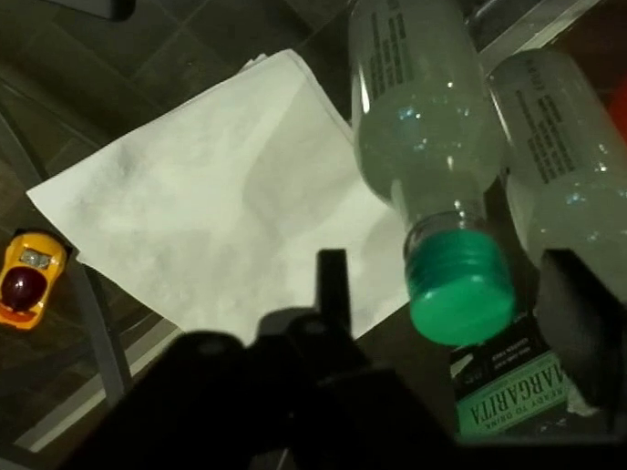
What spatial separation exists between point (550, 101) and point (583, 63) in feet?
0.167

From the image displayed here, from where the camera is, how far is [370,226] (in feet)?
1.147

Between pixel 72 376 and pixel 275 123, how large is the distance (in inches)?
56.56

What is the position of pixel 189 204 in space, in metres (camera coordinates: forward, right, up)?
(0.340, -0.063, 0.016)

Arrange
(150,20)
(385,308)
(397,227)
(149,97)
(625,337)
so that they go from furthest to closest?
(385,308) > (397,227) > (149,97) > (150,20) > (625,337)

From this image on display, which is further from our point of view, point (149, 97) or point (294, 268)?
point (294, 268)

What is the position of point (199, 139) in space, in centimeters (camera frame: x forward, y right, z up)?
(31.3, -5.4, 4.5)

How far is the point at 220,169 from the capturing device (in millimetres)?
325

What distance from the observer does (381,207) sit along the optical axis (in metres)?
0.341

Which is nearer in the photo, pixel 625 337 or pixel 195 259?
pixel 625 337

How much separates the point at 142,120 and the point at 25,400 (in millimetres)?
1541

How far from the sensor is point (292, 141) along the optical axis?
0.313m

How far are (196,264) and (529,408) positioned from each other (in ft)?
0.627

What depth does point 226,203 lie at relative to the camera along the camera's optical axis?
340 mm

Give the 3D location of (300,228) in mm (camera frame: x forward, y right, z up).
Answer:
(351, -7, 4)

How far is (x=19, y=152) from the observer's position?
0.982 metres

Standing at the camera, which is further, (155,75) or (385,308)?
(385,308)

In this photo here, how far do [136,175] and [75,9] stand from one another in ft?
0.305

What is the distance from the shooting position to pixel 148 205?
341 millimetres

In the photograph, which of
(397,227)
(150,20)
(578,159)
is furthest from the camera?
(397,227)

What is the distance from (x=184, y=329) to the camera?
0.406 metres

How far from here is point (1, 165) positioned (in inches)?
47.11

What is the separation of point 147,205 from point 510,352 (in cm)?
21.4
